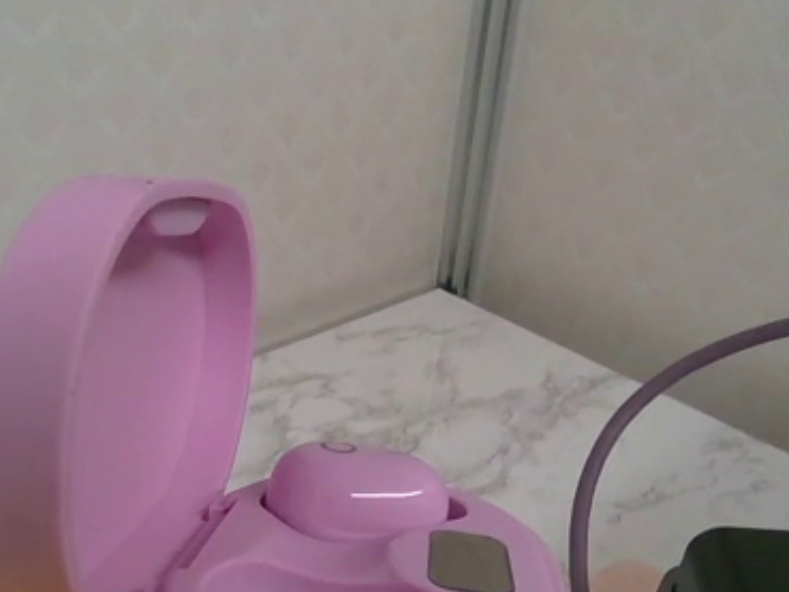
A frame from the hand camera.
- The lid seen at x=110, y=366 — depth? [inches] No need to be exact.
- 4 inches
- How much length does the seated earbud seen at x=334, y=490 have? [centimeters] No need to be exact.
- 2 centimeters
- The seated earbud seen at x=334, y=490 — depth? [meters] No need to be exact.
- 0.09 meters
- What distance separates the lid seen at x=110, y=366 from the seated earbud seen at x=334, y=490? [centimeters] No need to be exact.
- 3 centimeters
